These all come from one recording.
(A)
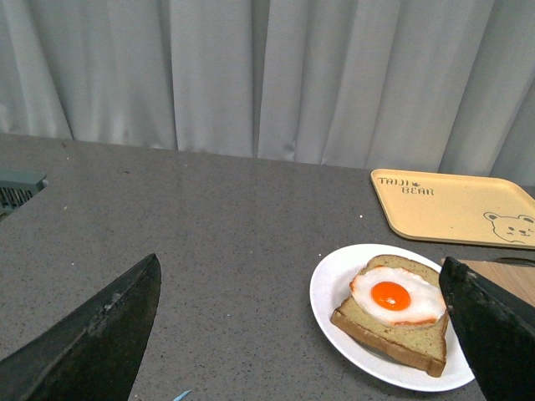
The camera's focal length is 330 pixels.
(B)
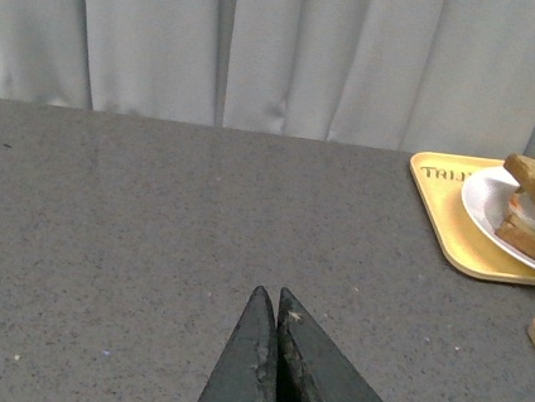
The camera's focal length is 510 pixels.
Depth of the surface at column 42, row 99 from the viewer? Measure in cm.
70.4 centimeters
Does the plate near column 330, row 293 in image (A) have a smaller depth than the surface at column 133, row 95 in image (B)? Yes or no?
Yes
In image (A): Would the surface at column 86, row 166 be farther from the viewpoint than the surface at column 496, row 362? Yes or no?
Yes
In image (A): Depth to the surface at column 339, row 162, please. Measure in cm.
73.1 centimeters
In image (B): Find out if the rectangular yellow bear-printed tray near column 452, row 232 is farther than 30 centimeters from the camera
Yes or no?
Yes
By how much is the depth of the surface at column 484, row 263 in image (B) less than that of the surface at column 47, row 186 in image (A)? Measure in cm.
11.0 centimeters
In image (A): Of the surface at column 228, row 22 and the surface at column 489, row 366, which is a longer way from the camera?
The surface at column 228, row 22
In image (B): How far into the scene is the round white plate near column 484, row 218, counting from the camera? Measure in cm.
53.5 centimeters
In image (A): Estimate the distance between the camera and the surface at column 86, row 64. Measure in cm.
70.1 centimeters
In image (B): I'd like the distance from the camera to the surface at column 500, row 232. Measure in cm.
50.5 centimeters
